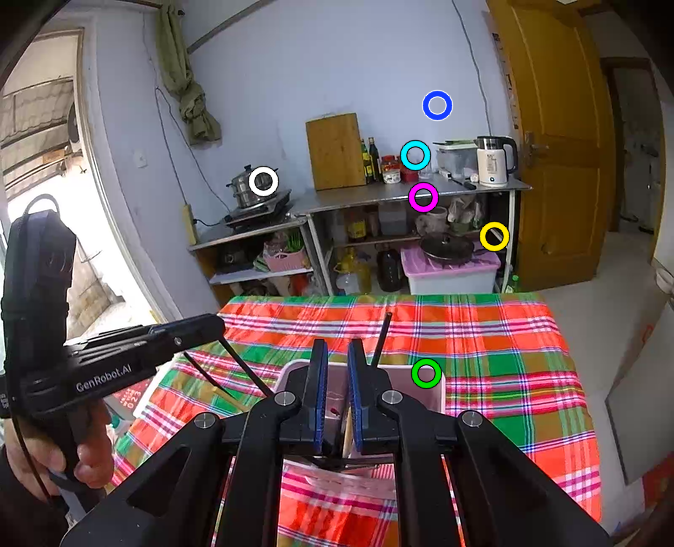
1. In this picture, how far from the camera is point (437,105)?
1167 mm
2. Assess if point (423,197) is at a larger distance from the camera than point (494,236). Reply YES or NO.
NO
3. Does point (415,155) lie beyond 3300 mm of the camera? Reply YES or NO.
NO
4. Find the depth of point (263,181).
1294 mm
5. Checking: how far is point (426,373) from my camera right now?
204 mm
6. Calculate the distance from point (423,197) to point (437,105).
705 mm
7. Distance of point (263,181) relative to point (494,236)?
1369 mm
